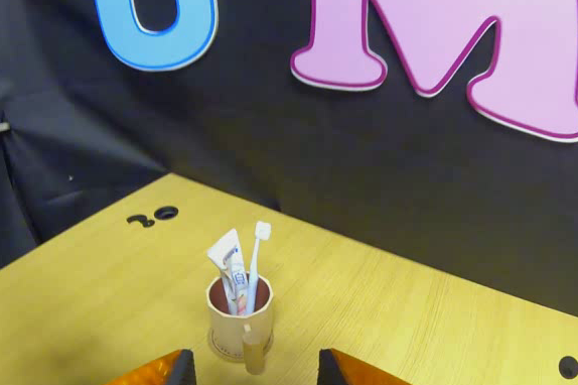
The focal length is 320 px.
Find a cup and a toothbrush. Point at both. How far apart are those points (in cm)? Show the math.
Cup: pixel (227, 331), depth ≈ 35.0 cm
Toothbrush: pixel (254, 285), depth ≈ 35.7 cm
Difference in the image plane ≈ 6.8 cm
Depth difference = 35.7 − 35.0 = 0.7 cm
Total distance = √(difference in the image plane² + depth difference²) = √(6.8² + 0.7²) = 6.8 cm
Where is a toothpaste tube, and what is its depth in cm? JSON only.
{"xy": [227, 250], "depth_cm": 34.1}
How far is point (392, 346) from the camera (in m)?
0.37
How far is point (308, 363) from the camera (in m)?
0.37
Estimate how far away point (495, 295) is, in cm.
41.0
